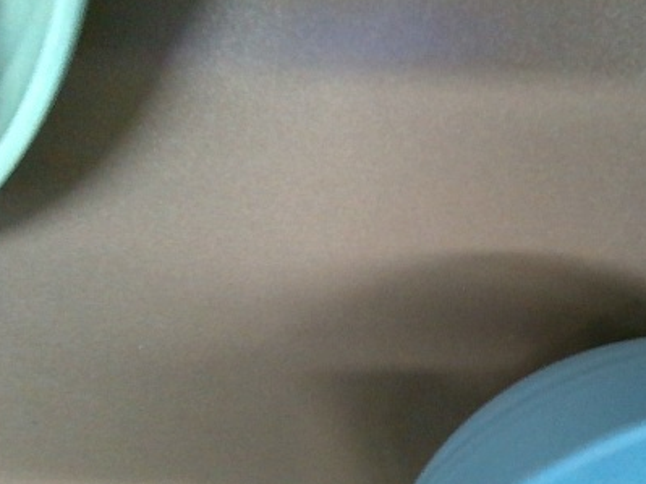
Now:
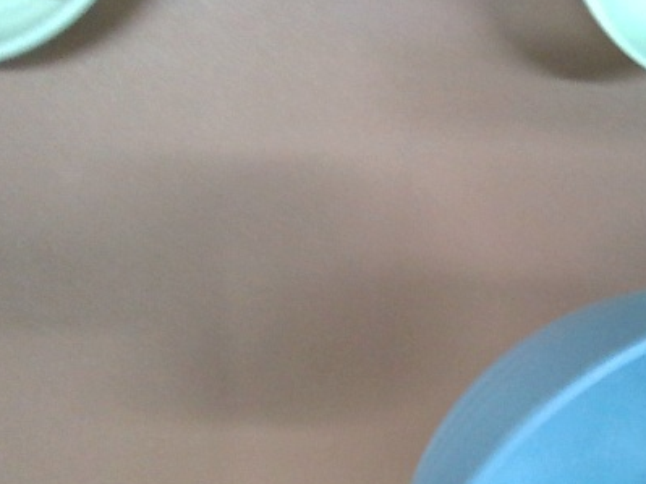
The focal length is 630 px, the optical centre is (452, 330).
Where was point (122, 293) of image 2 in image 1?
out of view
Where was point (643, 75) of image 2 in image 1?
out of view
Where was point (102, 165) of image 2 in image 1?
[99, 391]
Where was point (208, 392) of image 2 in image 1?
out of view
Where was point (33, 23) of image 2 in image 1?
out of view
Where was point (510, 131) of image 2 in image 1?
out of view
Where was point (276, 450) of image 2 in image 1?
out of view
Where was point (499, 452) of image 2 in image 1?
moved
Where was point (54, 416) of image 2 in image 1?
out of view
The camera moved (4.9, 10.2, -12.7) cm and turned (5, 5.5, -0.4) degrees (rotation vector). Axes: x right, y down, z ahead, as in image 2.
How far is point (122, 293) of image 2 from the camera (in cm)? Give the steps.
In image 1: out of view, so can't triangulate
Depth by eye ≈ 30.4 cm
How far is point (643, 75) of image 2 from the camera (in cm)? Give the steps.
In image 1: out of view, so can't triangulate
Depth by eye ≈ 28.0 cm
